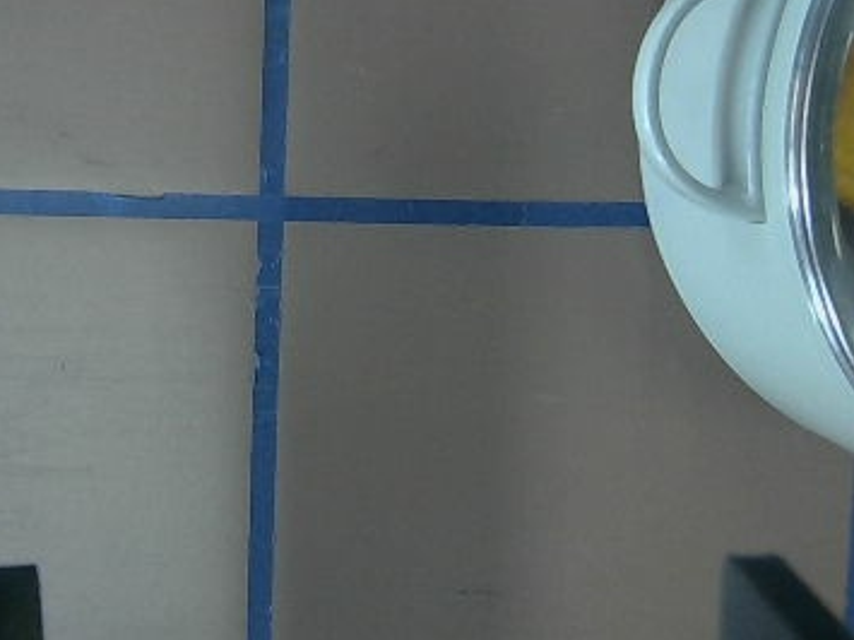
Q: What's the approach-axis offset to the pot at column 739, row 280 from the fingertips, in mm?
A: 176 mm more.
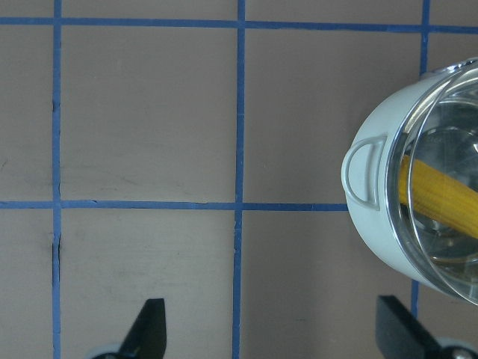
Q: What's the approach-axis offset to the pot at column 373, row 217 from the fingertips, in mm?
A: 195 mm more.
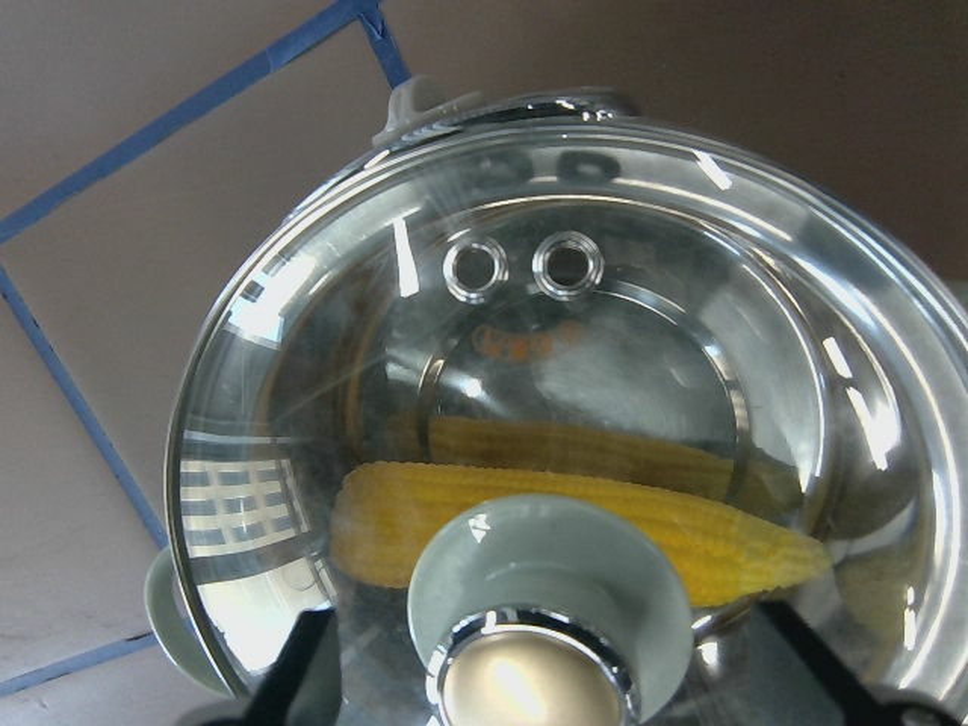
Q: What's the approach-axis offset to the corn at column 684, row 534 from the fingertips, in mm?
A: 79 mm more.
